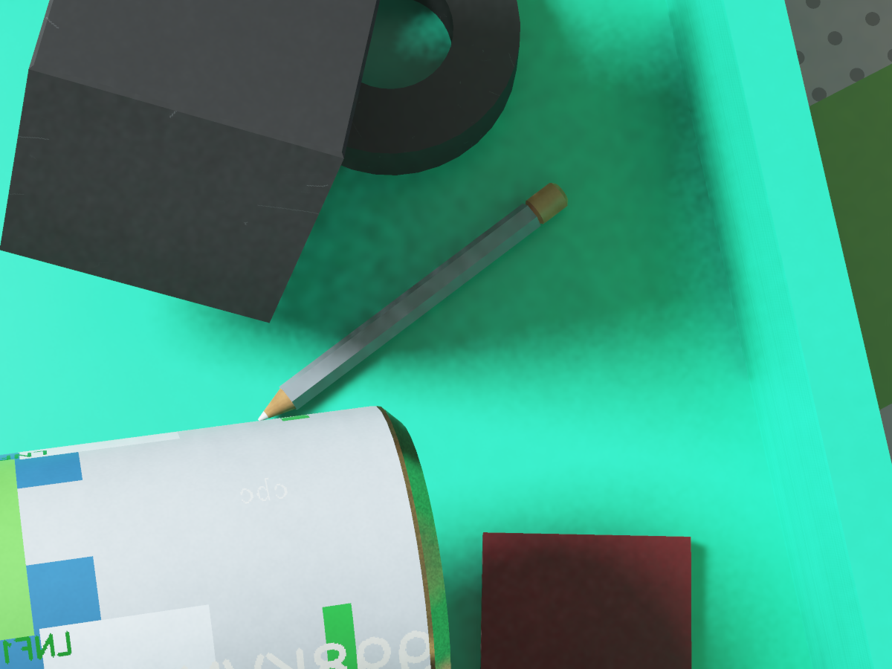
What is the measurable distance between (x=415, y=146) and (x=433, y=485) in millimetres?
85

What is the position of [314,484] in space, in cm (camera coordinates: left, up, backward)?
(2.7, -3.0, -46.0)

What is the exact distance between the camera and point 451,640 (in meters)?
0.557

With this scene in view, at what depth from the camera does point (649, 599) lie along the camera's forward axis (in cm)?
55.4

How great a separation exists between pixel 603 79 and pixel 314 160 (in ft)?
0.487

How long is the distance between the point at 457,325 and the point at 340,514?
0.416 ft

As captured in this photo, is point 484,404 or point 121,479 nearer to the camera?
point 121,479

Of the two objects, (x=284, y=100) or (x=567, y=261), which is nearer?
(x=284, y=100)

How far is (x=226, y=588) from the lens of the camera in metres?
0.448

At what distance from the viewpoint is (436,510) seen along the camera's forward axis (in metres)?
0.564

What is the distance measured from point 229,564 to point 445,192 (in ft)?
0.531

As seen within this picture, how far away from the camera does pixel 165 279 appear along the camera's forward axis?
524mm

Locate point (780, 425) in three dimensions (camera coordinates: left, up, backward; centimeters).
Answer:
(-8.0, -2.2, -54.1)

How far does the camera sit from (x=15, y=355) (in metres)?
0.572

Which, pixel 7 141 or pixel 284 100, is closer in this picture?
pixel 284 100

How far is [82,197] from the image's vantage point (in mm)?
494

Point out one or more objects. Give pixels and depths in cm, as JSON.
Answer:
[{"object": "pencil", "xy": [417, 300], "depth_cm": 56.9}]

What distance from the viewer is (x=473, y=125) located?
56.8cm
